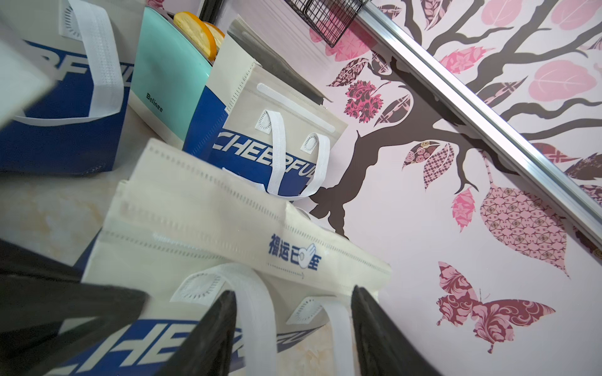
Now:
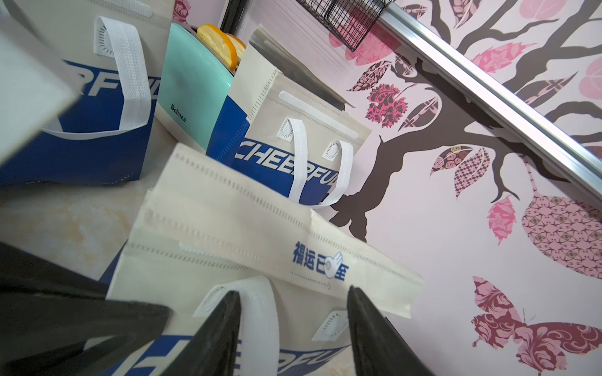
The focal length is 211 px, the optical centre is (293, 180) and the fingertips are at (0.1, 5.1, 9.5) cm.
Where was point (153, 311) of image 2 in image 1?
[129, 295]
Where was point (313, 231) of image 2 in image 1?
[287, 224]
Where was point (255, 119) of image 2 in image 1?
[233, 110]
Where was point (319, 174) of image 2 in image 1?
[297, 166]
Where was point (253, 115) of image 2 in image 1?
[232, 106]
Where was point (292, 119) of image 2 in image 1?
[270, 111]
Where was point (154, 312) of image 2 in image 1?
[131, 295]
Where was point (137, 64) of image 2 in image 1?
[107, 49]
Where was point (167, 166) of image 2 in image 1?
[142, 159]
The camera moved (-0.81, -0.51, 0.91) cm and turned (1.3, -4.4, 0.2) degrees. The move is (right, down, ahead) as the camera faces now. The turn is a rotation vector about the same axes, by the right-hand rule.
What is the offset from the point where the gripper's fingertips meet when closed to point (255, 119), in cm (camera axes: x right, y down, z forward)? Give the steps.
Same point in image 1: (233, 110)
Lens distortion: small
Corrected for the turn = (233, 110) rotated by (-1.3, 4.4, -0.2) degrees = (250, 117)
Disparity in x = 250 − 255 = -5 px, too small to triangulate
Depth ≈ 25.8 cm
Right of the camera ≈ -4.6 cm
Down from the camera ≈ -7.0 cm
From the fingertips = (right, down, depth) − fingertips = (-4.6, -7.0, 25.8) − (0.1, 5.1, 9.5) = (-4.7, -12.1, 16.3) cm
Between the fingers? no
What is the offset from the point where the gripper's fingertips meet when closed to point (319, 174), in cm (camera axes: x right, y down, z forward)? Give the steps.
Same point in image 1: (297, 166)
Lens distortion: small
Corrected for the turn = (297, 166) rotated by (-1.3, 4.4, -0.2) degrees = (313, 171)
Disparity in x = 313 − 319 = -6 px, too small to triangulate
Depth ≈ 35.1 cm
Right of the camera = (x − centre x) × depth / focal length = (319 − 293) × 35.1 / 211 = 4.3 cm
Down from the camera = (y − centre y) × depth / focal length = (174 − 180) × 35.1 / 211 = -1.0 cm
From the fingertips = (right, down, depth) − fingertips = (4.3, -1.0, 35.1) − (0.1, 5.1, 9.5) = (4.2, -6.1, 25.6) cm
Between the fingers? no
